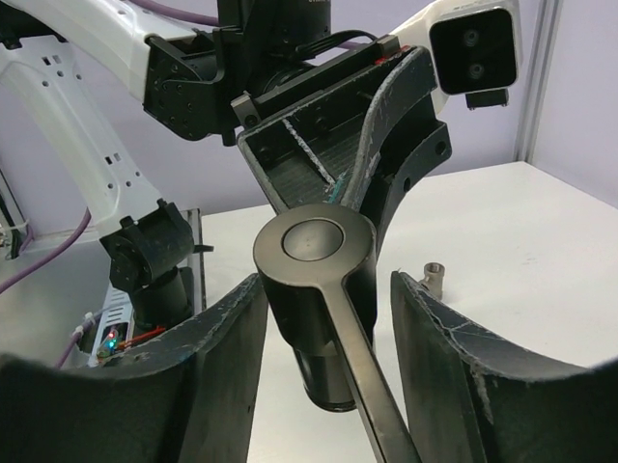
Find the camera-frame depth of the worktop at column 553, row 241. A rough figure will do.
62 cm from the camera.

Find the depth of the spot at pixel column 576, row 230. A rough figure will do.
64 cm from the camera.

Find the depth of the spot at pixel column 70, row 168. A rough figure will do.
43 cm from the camera.

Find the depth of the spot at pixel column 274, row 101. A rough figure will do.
20 cm from the camera.

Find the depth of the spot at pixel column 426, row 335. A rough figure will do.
9 cm from the camera.

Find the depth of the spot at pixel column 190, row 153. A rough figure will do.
76 cm from the camera.

